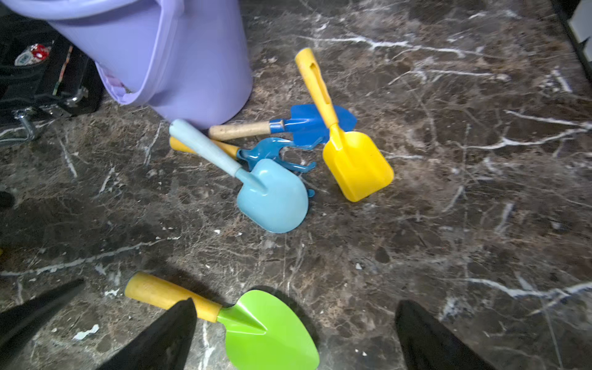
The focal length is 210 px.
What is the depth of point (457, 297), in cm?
22.2
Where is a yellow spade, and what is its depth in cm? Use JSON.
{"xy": [360, 168], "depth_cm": 26.7}
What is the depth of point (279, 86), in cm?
33.7
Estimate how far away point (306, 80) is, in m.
0.282
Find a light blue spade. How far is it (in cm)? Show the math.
Location: (272, 199)
Edge pixels: (173, 121), (302, 219)
Span in pixels = sqrt((302 - 173)**2 + (219 - 121)**2) = 162 px
Physical span ~ 20.1 cm
Distance = focal length * physical span / span in pixels = 210 * 20.1 / 162 = 26.1 cm
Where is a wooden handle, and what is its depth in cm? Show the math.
Location: (149, 289)
Edge pixels: (128, 282), (218, 313)
Span in pixels = sqrt((218 - 128)**2 + (313 - 282)**2) = 95 px
Physical span ~ 10.0 cm
Distance = focal length * physical span / span in pixels = 210 * 10.0 / 95 = 22.1 cm
